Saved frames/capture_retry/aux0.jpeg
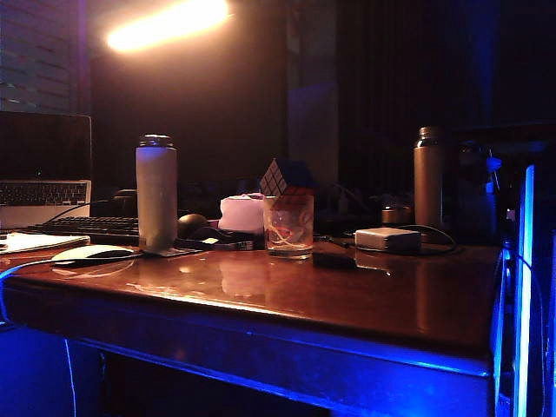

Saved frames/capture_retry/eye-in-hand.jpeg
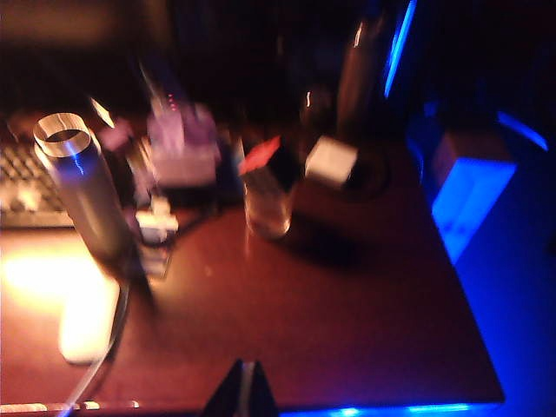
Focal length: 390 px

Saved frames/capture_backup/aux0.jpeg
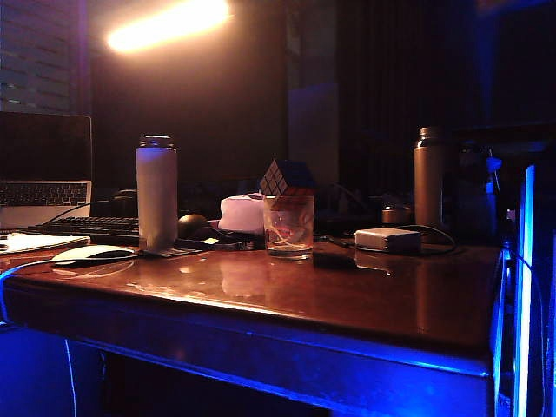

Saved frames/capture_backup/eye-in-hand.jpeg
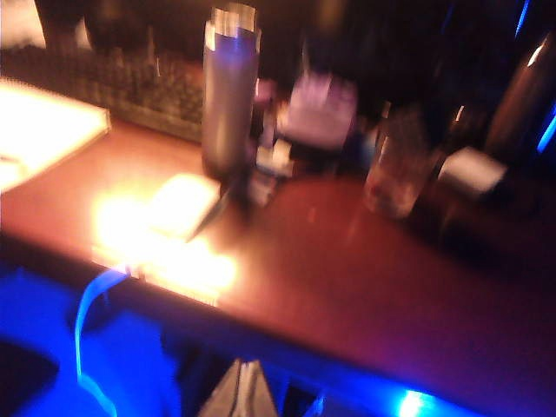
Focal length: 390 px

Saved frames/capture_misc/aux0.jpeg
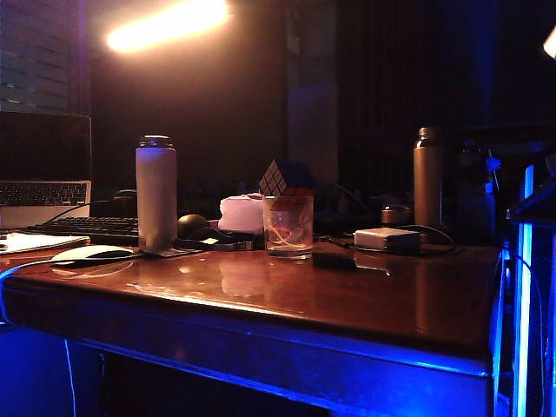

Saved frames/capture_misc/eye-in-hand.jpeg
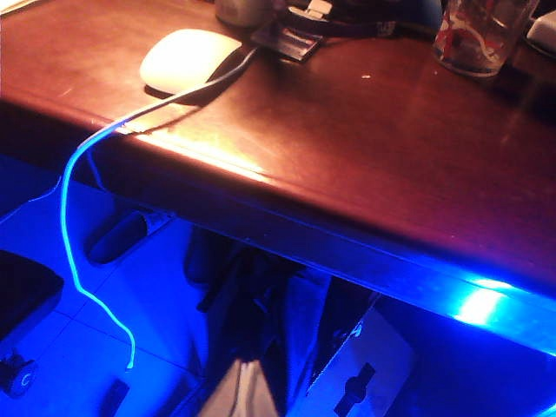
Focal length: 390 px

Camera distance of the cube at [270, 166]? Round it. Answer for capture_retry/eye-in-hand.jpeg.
about 53 centimeters
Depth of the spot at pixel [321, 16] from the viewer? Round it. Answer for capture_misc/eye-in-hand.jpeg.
about 46 centimeters
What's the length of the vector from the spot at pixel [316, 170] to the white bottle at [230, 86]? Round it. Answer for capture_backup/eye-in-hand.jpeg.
about 19 centimeters
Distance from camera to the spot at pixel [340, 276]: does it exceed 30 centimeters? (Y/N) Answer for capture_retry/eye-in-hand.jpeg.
Y
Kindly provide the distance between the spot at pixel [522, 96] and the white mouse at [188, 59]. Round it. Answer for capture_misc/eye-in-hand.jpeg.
about 32 centimeters
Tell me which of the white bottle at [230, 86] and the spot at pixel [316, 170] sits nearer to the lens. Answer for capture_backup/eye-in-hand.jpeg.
the white bottle at [230, 86]
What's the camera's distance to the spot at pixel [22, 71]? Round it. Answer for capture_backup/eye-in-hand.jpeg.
about 65 centimeters
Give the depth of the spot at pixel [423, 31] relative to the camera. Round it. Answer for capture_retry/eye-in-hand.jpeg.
about 96 centimeters
